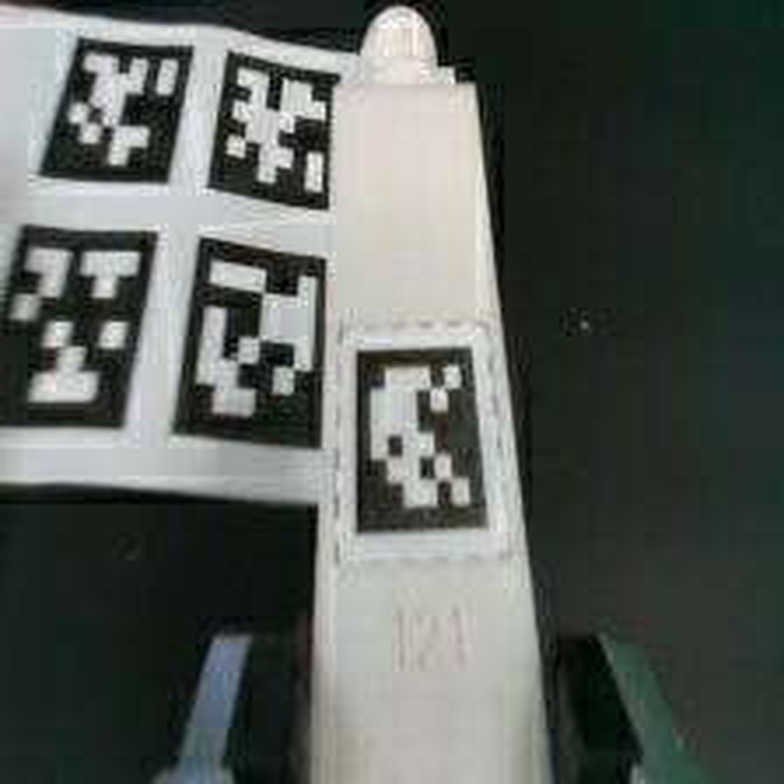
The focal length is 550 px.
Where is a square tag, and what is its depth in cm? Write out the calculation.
Position in the image: (120, 103)
Edge pixels: (62, 101), (175, 122)
Apparent span = √((175 − 62)² + (122 − 101)²) = 115 px
Actual span ≈ 4.4 cm
Distance from the camera = focal length × actual span / apparent span = 550 × 4.4 / 115 = 21.0 cm
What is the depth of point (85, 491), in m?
0.167
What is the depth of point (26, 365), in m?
0.178
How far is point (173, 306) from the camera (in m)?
0.192
